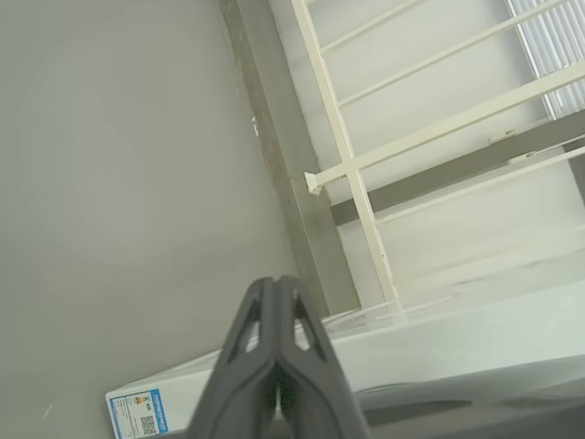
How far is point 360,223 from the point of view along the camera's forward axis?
1.330 metres

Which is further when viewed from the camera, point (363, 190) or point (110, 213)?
point (363, 190)

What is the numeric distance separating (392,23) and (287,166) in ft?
1.698

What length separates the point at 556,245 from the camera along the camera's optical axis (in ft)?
3.703

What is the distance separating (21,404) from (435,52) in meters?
1.255

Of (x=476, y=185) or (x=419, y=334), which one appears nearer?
(x=419, y=334)

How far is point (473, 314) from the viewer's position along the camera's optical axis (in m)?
0.448

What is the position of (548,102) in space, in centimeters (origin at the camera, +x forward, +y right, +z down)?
(115.0, 64.6, -29.4)

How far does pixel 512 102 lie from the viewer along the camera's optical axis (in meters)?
1.154

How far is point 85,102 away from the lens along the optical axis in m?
0.932

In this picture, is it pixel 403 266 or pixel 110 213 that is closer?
pixel 110 213

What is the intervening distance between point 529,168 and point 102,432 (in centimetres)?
111.6

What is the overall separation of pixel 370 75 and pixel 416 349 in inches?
40.99

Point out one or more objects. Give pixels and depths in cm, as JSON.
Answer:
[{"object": "white railing", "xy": [401, 72], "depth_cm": 131.2}]

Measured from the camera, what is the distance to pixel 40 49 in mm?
865

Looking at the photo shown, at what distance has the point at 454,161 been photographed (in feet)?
4.056

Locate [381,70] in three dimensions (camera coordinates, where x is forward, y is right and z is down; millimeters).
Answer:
(1343, 262, -429)

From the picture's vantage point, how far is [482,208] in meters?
1.203
